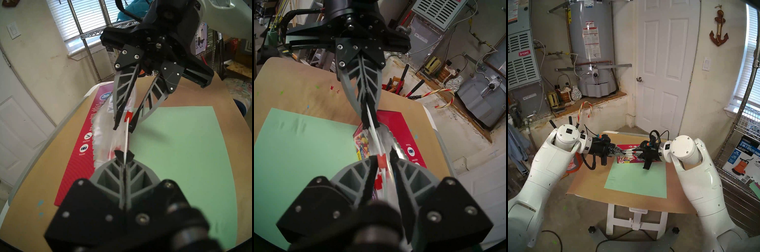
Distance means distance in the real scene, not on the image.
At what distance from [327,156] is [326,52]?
1167mm

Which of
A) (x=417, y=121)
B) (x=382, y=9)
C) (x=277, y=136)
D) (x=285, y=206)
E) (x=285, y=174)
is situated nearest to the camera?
(x=285, y=206)

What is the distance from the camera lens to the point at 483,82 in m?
1.061

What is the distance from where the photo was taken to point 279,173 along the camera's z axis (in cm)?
14.7

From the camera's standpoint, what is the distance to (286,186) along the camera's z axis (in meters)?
0.143

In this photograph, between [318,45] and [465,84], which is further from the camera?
[465,84]

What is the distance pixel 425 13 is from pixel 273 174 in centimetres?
137.2

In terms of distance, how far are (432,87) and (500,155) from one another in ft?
3.184

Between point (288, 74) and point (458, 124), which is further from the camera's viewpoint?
point (458, 124)

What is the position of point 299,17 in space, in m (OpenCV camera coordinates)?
(-1.269, -1.683, 1.498)

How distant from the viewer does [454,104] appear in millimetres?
1193

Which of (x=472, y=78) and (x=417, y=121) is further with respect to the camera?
(x=472, y=78)

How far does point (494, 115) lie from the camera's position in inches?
43.13

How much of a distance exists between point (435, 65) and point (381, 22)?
1387mm

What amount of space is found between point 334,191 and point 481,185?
1466 mm

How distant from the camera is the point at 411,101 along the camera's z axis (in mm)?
419

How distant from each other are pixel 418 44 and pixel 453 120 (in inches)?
34.43

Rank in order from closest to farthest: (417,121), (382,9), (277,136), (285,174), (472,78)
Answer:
(285,174), (277,136), (417,121), (382,9), (472,78)

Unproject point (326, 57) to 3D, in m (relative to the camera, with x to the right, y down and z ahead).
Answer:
(-0.509, -0.651, 1.100)

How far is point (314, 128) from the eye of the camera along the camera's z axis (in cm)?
20.8

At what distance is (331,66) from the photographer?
1224 mm

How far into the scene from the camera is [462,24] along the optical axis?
120.0 centimetres

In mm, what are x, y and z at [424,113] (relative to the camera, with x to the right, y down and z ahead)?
(150, -42, 407)
